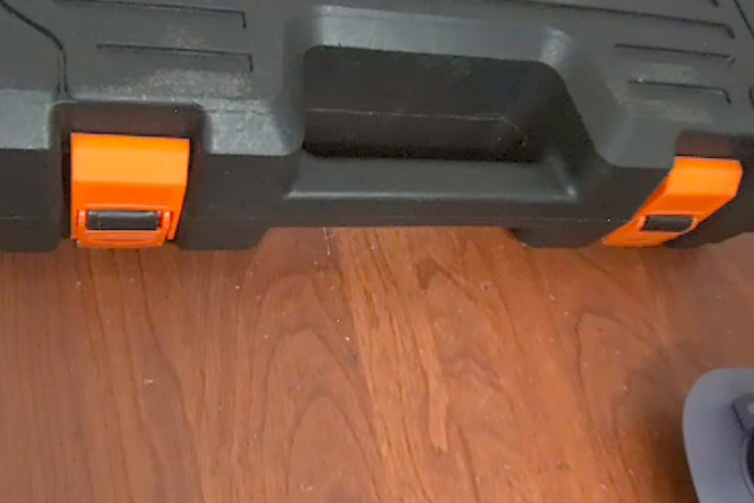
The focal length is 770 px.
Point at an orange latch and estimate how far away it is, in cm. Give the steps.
Pixel: (126, 178)
Opposite edges: (71, 190), (184, 192)
Span in pixels = √((184 - 71)² + (192 - 190)²) = 113 px
Physical span ≈ 3.5 cm
Depth = focal length · physical span / span in pixels = 770 · 3.5 / 113 = 23.8 cm
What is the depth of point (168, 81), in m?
0.236
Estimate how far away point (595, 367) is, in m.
0.325
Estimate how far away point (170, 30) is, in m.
0.245
